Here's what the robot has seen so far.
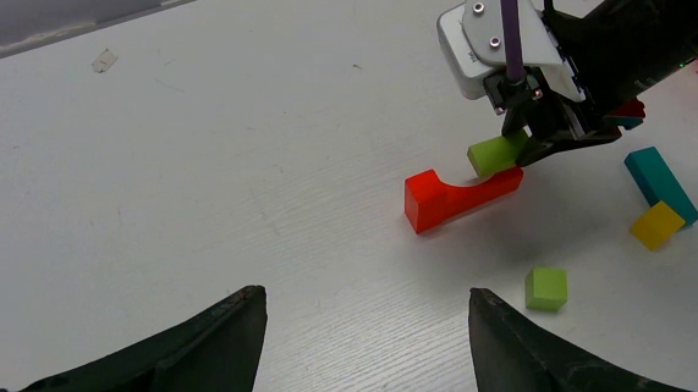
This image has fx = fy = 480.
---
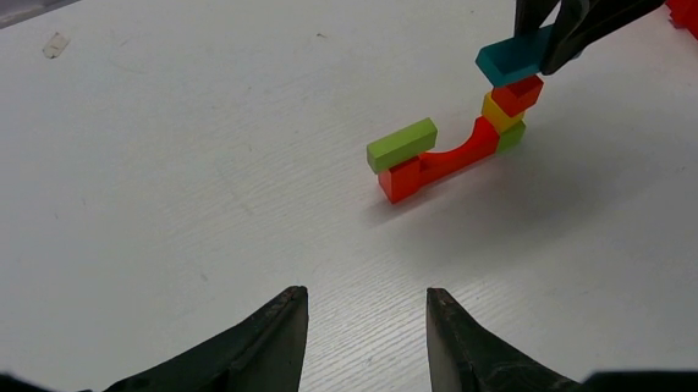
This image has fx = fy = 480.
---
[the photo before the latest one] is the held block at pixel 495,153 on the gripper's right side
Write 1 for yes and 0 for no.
1
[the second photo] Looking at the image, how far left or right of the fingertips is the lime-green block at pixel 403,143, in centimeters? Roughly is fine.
right: 2
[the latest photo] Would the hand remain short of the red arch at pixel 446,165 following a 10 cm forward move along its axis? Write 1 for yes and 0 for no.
1
